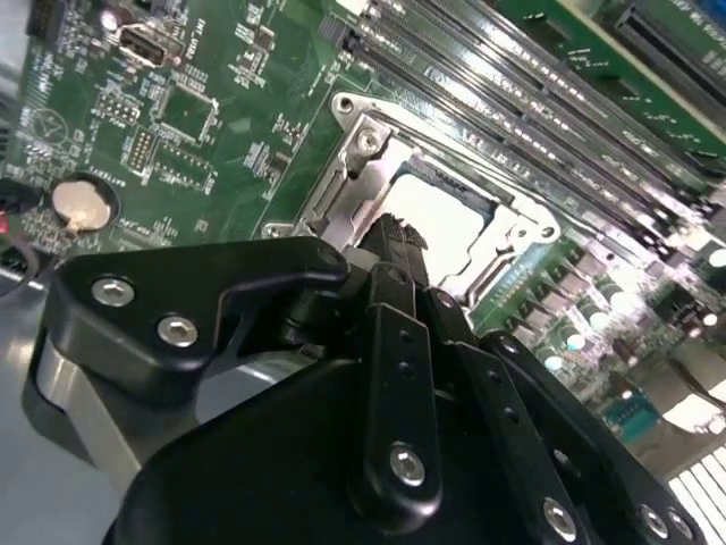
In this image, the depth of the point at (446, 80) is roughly 14.8 centimeters.
